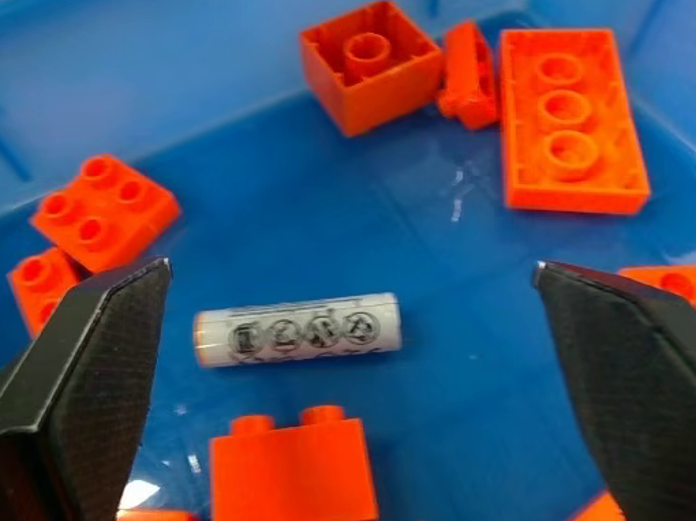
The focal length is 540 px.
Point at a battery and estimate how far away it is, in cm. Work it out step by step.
Location: (355, 323)
Endpoints: (194, 341), (399, 320)
Apparent size = √((399 - 194)² + (341 - 320)²) = 206 px
Physical size ≈ 4.9 cm
Depth = focal length × physical size / apparent size = 540 × 4.9 / 206 = 12.8 cm
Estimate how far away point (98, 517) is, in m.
0.07
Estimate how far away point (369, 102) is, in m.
0.16
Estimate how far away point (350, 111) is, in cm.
15.9
